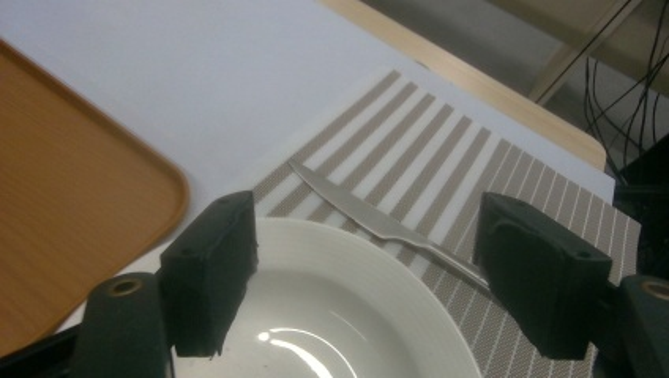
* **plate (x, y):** (332, 323)
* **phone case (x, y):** not in frame
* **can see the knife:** true
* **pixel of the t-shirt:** no t-shirt in this image
